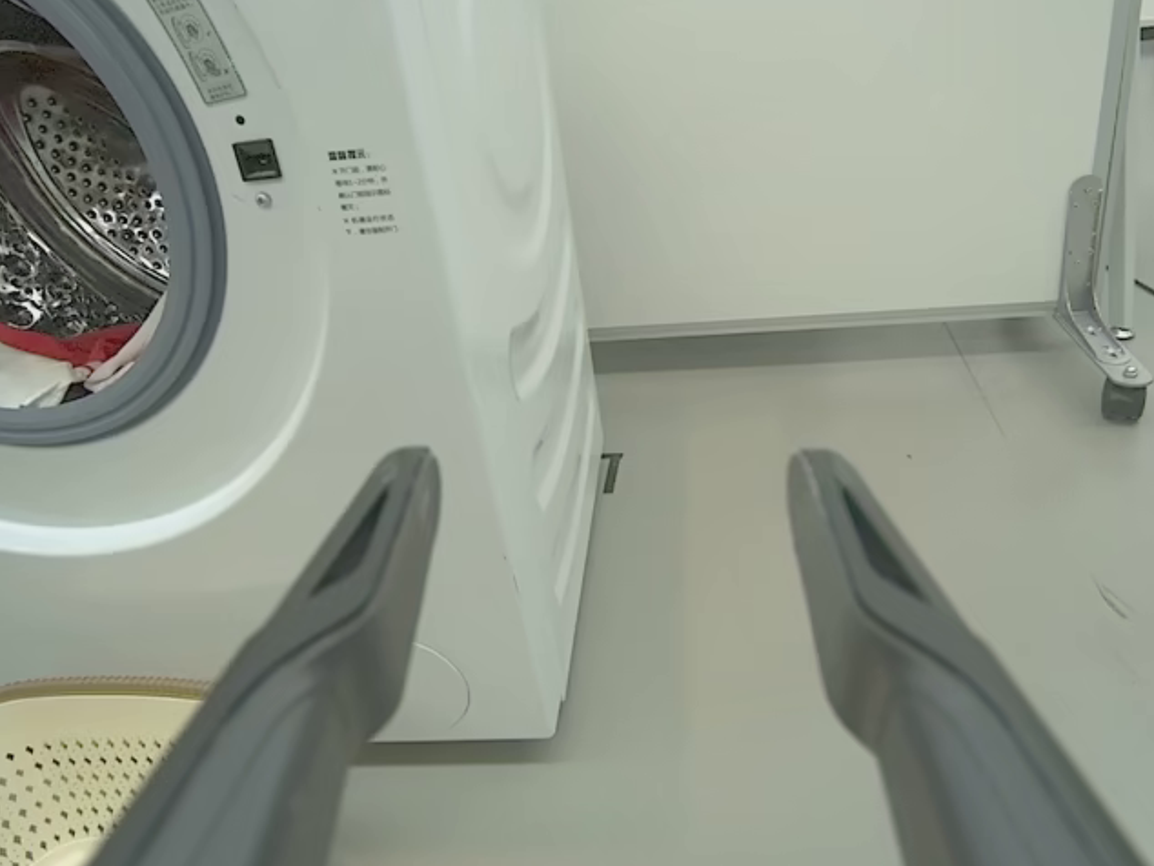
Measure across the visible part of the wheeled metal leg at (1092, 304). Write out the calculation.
True size ≈ 24.6 cm
Opposite edges: (1067, 209), (1123, 420)
Apparent size = √((1123 - 1067)² + (420 - 209)²) = 218 px
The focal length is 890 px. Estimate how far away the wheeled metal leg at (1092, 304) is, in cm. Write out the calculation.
Distance from the camera = focal length × true size / apparent size = 890 × 24.6 / 218 = 100.4 cm
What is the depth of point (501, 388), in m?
0.549
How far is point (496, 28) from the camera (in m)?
0.592
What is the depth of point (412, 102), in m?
0.418
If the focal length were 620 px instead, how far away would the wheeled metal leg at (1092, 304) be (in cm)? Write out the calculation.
Distance from the camera = focal length × true size / apparent size = 620 × 24.6 / 218 = 70.0 cm
